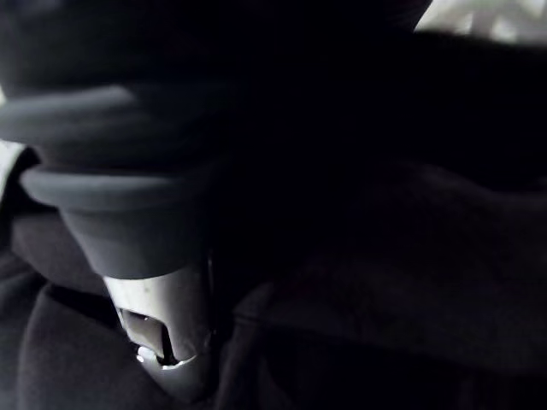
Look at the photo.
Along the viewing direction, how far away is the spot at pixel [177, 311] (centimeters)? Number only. 6.2
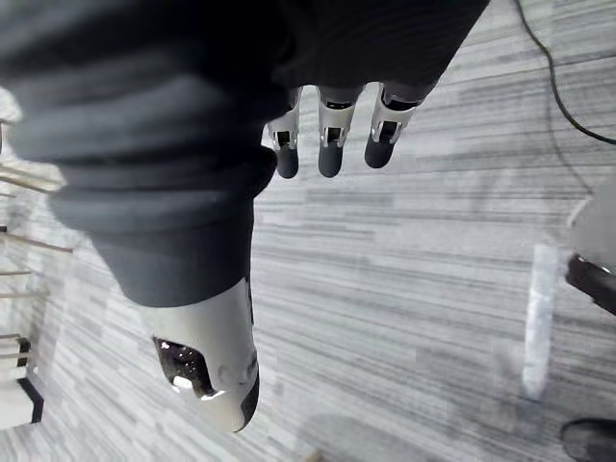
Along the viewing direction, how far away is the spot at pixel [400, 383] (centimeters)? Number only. 57.0
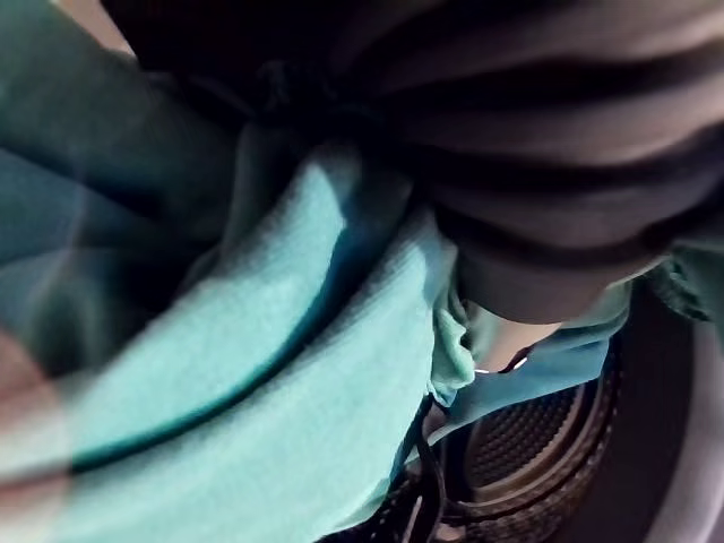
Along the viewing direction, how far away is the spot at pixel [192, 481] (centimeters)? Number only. 6.4
